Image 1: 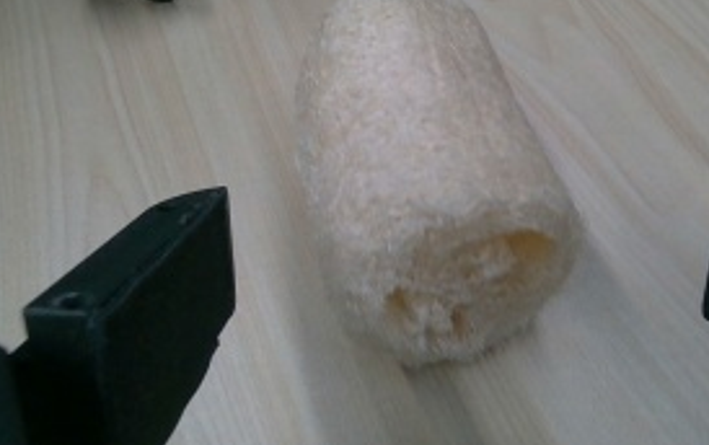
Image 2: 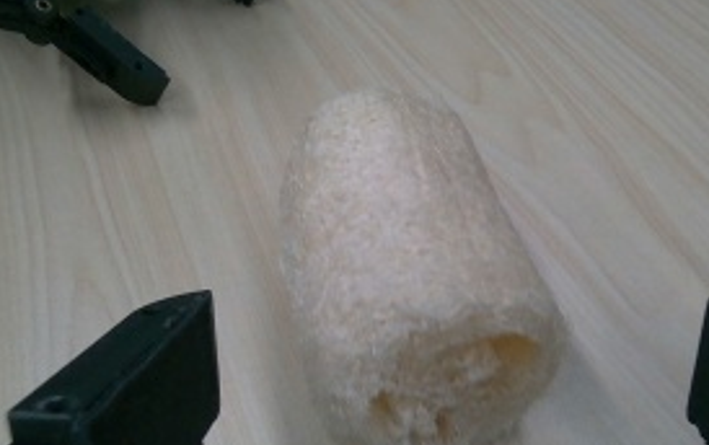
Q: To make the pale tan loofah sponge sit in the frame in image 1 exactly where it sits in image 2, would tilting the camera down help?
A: No
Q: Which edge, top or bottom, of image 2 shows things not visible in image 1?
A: Top
